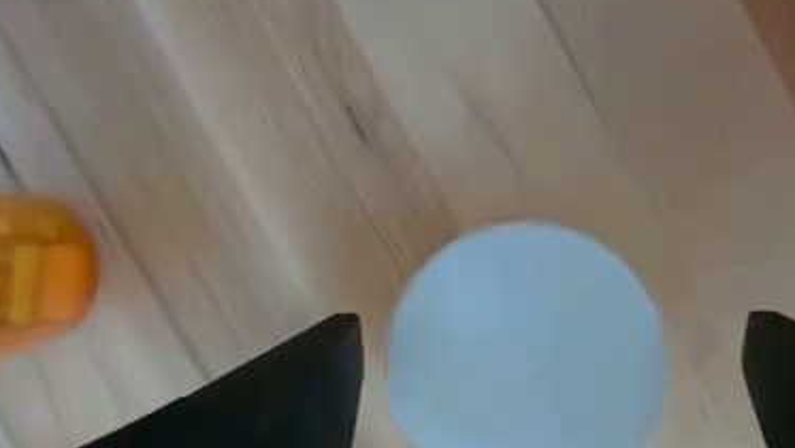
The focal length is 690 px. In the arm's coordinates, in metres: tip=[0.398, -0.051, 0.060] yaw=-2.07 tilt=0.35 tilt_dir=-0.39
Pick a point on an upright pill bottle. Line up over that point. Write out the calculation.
Upright pill bottle: at (525, 359)
Where the gripper would land: (561, 344)
Offset right in the picture ≈ -0.005 m
Offset up in the picture ≈ -0.003 m
Picture right, in the arm's axes = (cos(yaw), sin(yaw)) = (cos(-2.07), sin(-2.07)) = (-0.479, -0.878)
Picture up, in the arm's axes = (-sin(yaw), cos(yaw)) = (0.878, -0.479)
Move = offset right × picture right + offset up × picture up = -0.005 × (-0.479, -0.878) + (-0.003) × (0.878, -0.479) = (0.000, 0.006) m
Target = tip + move = (0.398, -0.051) + (0.000, 0.006) = (0.398, -0.045) m
Length of the move = √(0.000² + 0.006²) = 0.006 m
Lined up before moving (within 0.02 m)? 0.006 < 0.02, so yes
